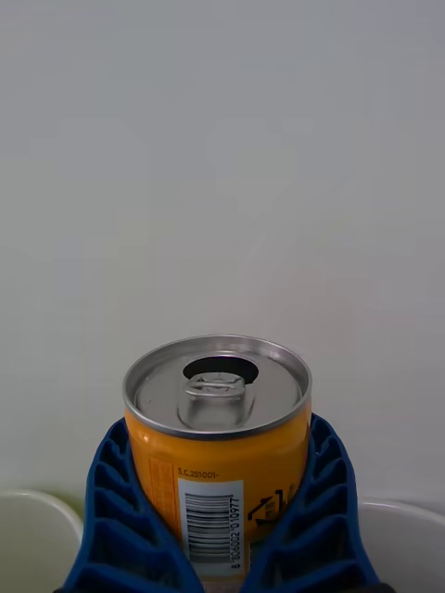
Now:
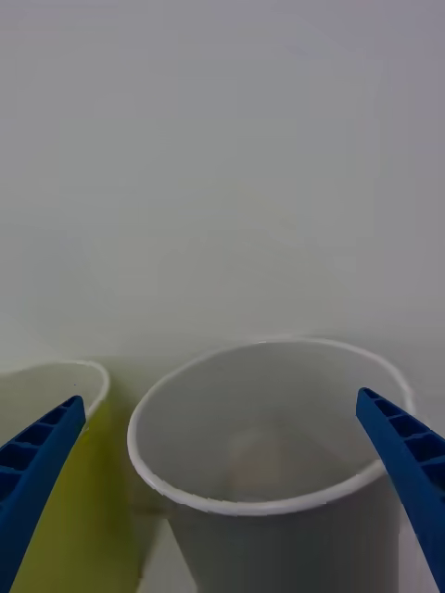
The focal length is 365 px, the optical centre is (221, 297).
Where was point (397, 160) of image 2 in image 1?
out of view
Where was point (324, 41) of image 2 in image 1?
out of view
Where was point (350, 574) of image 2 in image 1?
out of view
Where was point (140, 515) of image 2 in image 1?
out of view
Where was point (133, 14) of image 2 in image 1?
out of view
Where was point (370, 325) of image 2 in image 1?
out of view
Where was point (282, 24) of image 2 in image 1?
out of view
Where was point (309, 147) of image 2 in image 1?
out of view
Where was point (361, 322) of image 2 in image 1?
out of view
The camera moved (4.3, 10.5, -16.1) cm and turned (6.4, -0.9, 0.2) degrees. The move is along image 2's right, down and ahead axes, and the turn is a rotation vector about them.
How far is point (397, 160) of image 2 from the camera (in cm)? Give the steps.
Same point in image 1: out of view, so can't triangulate
Depth ≈ 29.0 cm
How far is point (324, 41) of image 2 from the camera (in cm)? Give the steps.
Same point in image 1: out of view, so can't triangulate
Depth ≈ 27.7 cm
